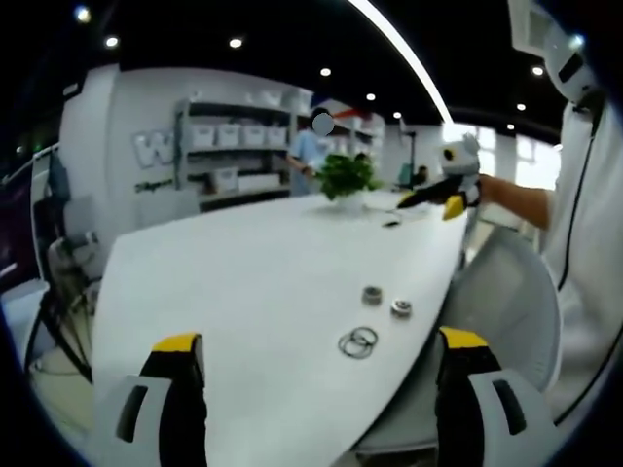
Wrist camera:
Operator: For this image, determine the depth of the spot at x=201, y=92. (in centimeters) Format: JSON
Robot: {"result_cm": 198}
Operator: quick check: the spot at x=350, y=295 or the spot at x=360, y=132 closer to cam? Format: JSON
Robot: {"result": "spot at x=350, y=295"}
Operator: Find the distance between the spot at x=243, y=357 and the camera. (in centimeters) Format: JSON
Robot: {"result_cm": 25}
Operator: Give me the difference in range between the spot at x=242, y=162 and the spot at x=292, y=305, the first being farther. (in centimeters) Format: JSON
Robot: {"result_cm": 240}
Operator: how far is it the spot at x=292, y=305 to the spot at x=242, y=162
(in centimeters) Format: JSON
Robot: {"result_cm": 290}
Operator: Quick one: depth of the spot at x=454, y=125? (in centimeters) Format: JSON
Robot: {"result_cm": 376}
